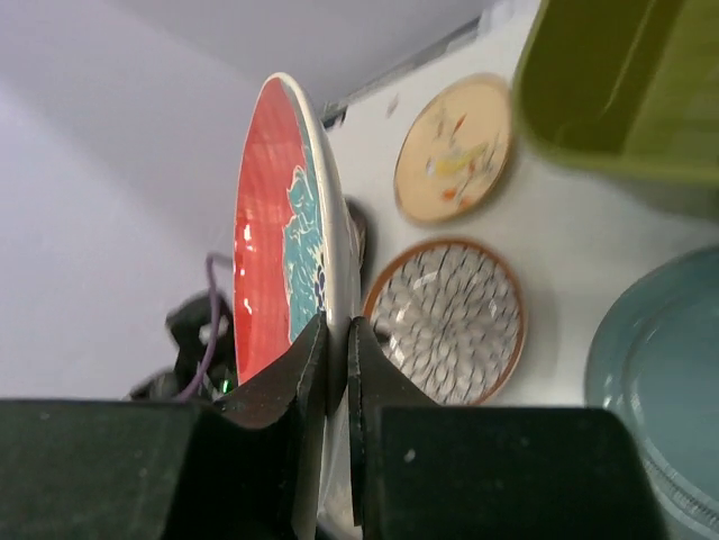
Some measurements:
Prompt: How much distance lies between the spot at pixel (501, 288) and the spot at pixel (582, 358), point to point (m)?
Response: ~0.108 metres

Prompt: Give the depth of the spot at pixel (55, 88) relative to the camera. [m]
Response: ~0.719 metres

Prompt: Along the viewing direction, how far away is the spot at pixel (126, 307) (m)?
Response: ~0.791 metres

